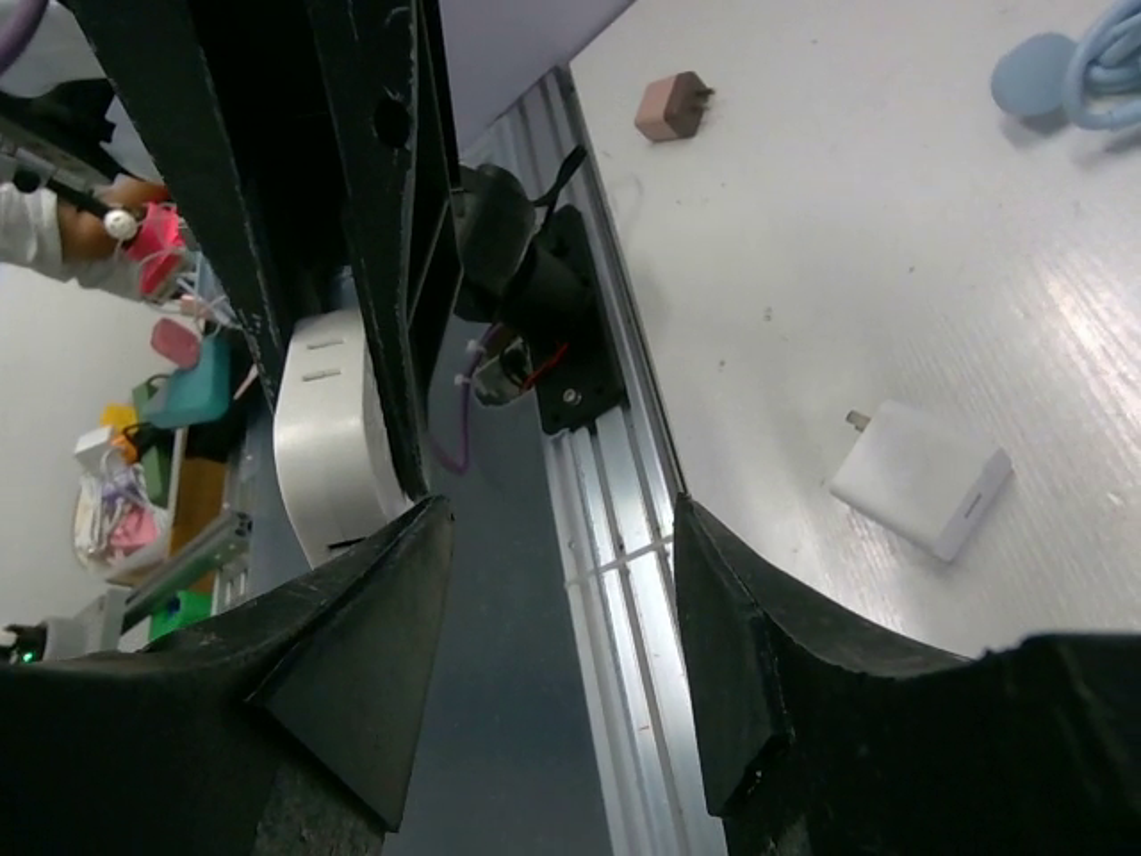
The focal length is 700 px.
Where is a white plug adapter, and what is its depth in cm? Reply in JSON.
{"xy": [920, 477], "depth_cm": 31.0}
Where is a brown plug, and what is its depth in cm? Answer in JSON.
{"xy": [671, 111], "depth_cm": 51.7}
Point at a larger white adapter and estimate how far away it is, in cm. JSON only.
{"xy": [343, 491], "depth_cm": 12.7}
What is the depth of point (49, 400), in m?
1.79
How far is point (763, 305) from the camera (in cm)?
43.5
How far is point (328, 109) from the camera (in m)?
0.14
